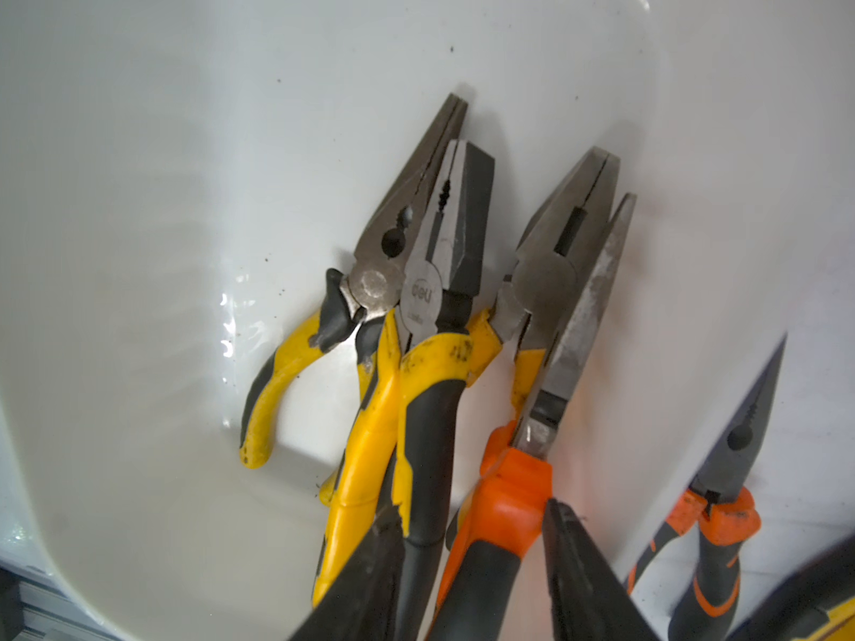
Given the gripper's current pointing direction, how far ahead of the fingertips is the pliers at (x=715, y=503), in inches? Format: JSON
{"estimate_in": 1.4}
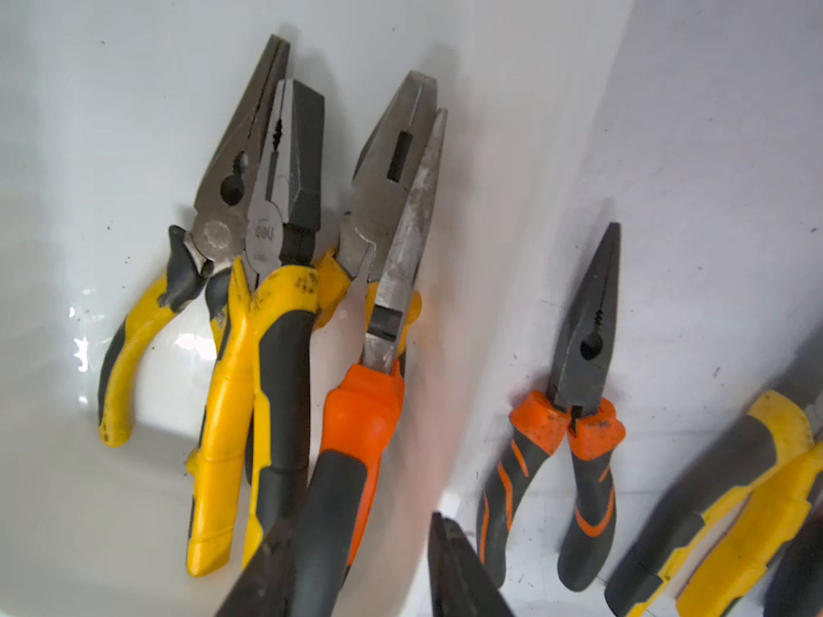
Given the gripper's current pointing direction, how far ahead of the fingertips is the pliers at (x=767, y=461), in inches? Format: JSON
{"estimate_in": 2.2}
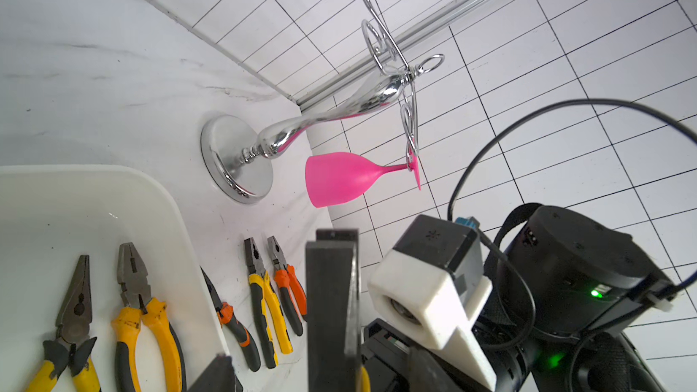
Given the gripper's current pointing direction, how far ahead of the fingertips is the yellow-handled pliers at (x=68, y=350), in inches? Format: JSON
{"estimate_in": 3.4}
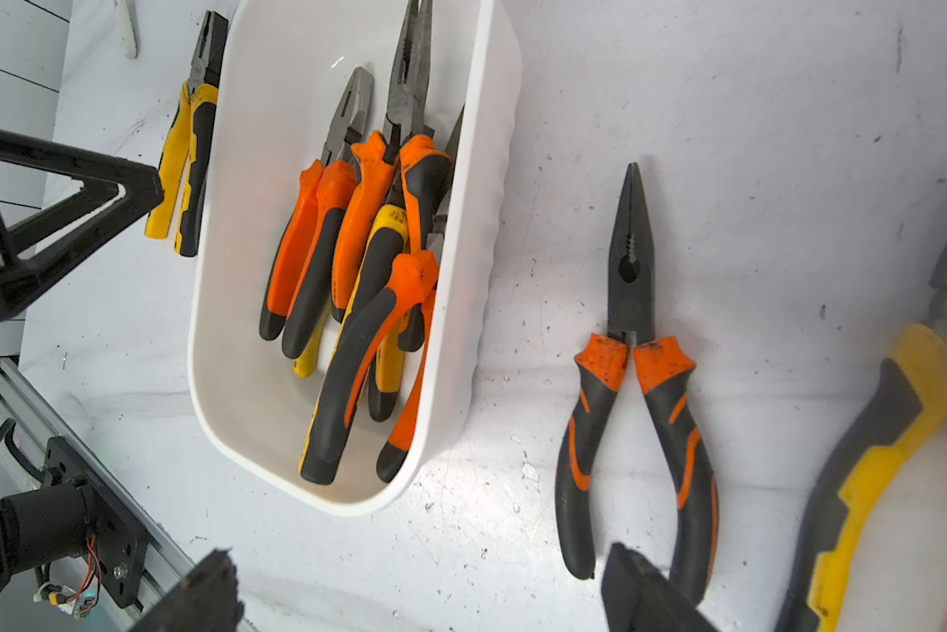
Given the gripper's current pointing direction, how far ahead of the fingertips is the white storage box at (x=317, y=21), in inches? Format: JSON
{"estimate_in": 9.3}
